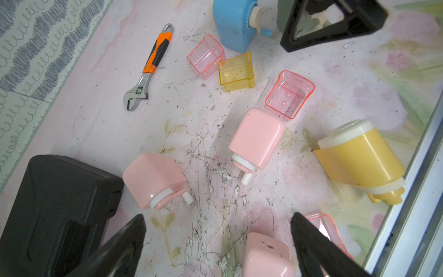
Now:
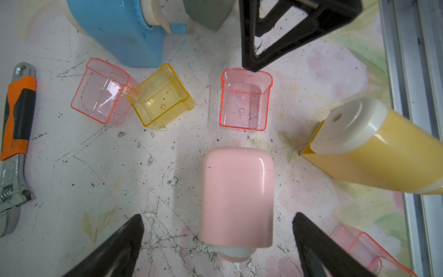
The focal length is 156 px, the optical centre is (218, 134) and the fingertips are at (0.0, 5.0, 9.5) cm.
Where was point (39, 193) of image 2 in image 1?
[151, 98]
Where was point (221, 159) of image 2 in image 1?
[256, 113]
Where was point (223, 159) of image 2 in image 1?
[257, 114]
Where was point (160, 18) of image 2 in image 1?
[258, 23]
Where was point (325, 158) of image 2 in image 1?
[325, 154]
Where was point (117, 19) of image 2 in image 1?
[234, 18]
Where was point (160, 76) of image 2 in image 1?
[241, 59]
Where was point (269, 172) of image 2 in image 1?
[279, 132]
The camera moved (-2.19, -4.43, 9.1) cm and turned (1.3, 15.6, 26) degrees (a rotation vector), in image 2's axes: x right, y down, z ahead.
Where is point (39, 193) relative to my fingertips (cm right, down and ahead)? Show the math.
In image 1: (151, 98)
Lens distortion: small, but non-square pixels can throw off triangulation
Estimated depth: about 19.3 cm
Right of the camera: about -22.3 cm
Down from the camera: about 6.9 cm
Offset = (right, down, depth) - fingertips = (-22.3, 6.9, 19.3) - (0.0, 5.0, 9.5) = (-22.3, 1.9, 9.8) cm
If I closed now, would that point be between the fingertips? no
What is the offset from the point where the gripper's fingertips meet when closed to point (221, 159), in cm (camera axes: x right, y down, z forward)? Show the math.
In image 1: (256, 113)
Lens distortion: small
Corrected for the turn = (256, 113) rotated by (-1.3, -15.6, -26) degrees = (202, 112)
Parallax in y = 112 - 159 = -47 px
Pixels from centre = 112 - 134 = -22 px
Depth = (focal length * move down - pixels from centre * move ahead) / parallax = (156 * (-4.43) - (-22) * 9.1) / (-47) = (-691.08 - (-200.2)) / (-47) = -490.88 / (-47) = 10.4 cm
Right of the camera = (x - centre x) * depth / focal length = (221 - 218) * 10.4 / 156 = 0.2 cm
Down from the camera = (y - centre y) * depth / focal length = (159 - 134) * 10.4 / 156 = 1.7 cm
Offset = (right, down, depth) - fingertips = (0.2, 1.7, 10.4) - (0.0, 5.0, 9.5) = (0.2, -3.3, 0.9) cm
If I closed now, would that point be between the fingertips? no
